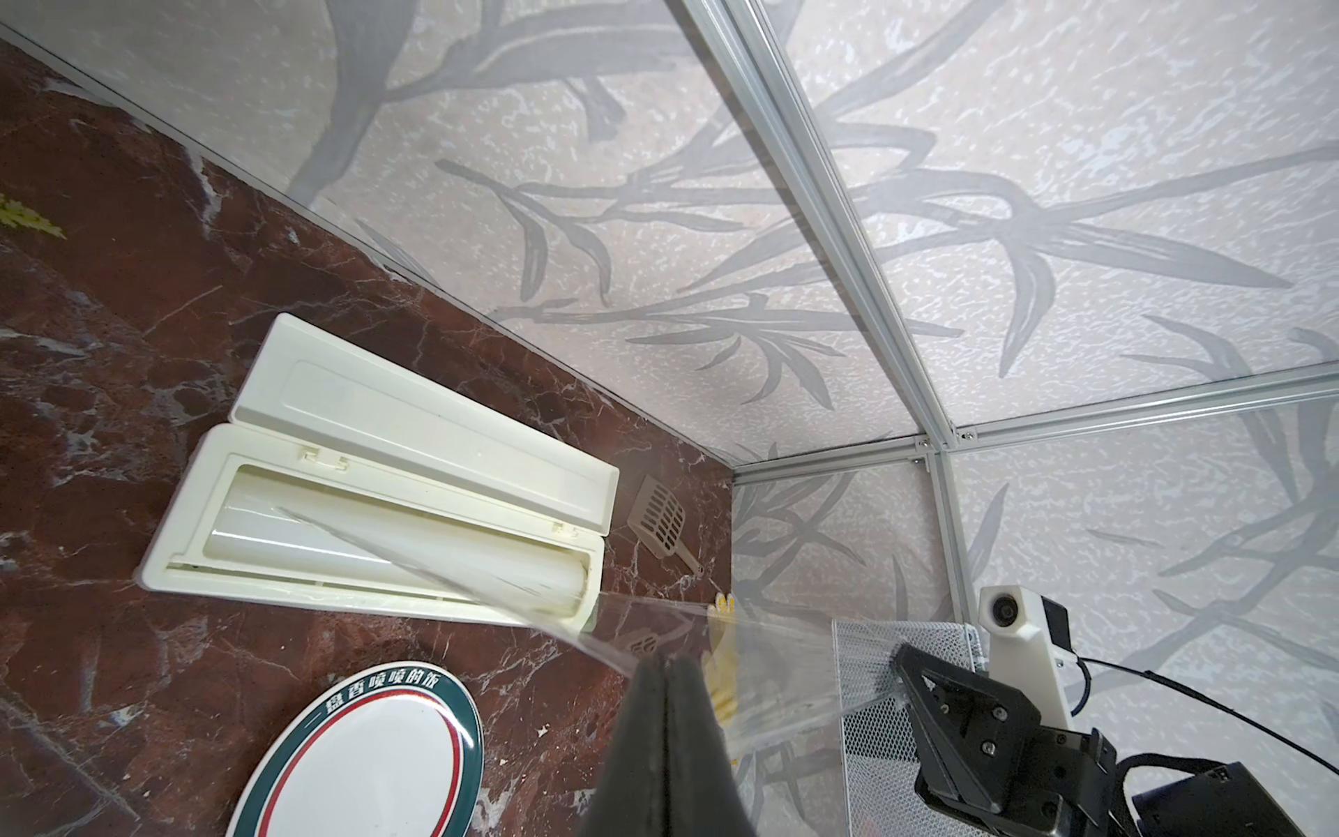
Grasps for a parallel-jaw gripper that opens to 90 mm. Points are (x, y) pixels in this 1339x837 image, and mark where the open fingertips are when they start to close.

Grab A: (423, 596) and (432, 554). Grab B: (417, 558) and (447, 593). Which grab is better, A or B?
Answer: A

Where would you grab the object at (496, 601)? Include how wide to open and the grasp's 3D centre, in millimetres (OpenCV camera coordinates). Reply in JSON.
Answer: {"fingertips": [[466, 612], [486, 575]], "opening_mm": 31, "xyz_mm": [-163, 142, 401]}

